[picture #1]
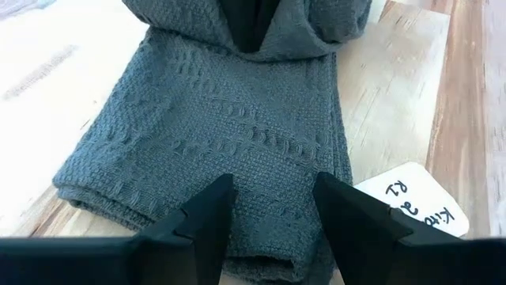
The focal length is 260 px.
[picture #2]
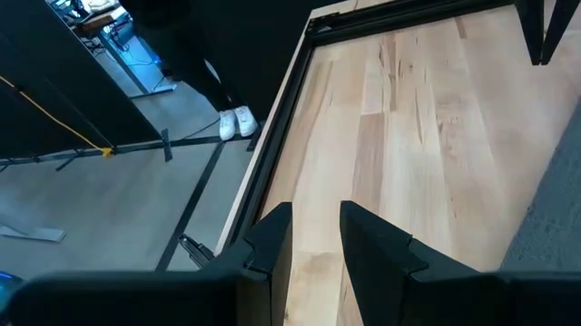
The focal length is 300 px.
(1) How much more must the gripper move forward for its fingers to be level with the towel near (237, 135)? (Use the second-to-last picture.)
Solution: 0.027 m
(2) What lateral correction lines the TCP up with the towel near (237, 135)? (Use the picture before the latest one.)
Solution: Left by 0.019 m
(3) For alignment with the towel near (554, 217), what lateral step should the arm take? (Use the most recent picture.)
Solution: Right by 0.192 m
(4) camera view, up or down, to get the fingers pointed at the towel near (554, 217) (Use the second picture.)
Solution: Down
